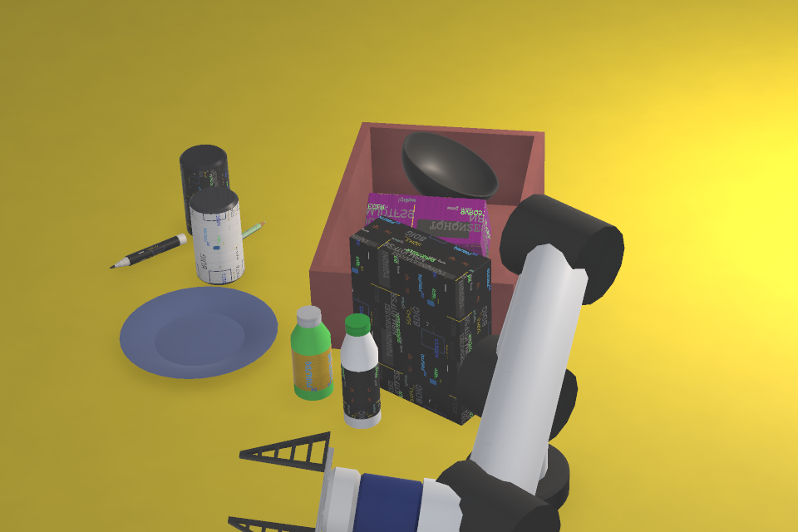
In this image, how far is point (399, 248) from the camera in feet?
7.939

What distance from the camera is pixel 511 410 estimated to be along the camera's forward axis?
203.3 centimetres

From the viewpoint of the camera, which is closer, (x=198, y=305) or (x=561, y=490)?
(x=561, y=490)

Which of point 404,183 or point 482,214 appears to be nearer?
point 482,214

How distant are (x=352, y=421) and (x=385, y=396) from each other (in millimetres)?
73

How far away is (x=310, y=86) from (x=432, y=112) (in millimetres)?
216

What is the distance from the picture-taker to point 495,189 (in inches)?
107.97

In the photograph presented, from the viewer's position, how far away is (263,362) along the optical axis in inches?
102.28

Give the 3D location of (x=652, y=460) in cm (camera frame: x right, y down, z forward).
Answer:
(30.2, 23.3, 240.8)

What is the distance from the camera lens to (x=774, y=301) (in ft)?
8.772

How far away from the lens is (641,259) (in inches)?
108.89

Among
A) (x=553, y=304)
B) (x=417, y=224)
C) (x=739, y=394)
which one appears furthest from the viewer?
(x=417, y=224)

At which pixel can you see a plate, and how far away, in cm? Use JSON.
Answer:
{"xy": [199, 332], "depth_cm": 264.9}

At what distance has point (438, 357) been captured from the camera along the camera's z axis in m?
2.442

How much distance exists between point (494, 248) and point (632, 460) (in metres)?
0.484

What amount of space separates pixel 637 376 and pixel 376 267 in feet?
1.223

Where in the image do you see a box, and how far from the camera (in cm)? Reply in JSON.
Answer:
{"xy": [421, 310], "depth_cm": 242.3}

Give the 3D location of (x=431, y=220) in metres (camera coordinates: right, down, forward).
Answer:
(0.044, -0.060, 2.675)

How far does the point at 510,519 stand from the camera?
1.915 metres
